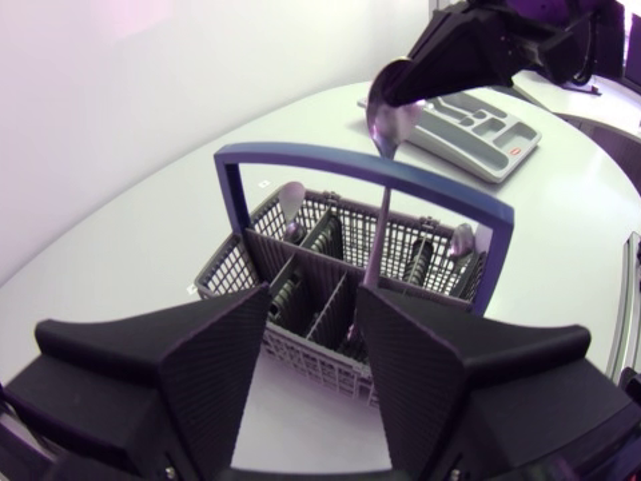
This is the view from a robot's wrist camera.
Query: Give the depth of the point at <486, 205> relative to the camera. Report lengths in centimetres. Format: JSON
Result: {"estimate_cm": 13.9}
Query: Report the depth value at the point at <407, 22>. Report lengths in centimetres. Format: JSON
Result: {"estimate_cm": 97.0}
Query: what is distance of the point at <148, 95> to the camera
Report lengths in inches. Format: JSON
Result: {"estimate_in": 20.5}
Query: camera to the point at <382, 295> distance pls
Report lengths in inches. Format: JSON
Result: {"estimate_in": 3.4}
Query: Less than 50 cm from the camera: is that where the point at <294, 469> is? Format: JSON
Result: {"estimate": true}
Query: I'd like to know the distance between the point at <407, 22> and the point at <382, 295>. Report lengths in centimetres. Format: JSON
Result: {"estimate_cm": 131.1}
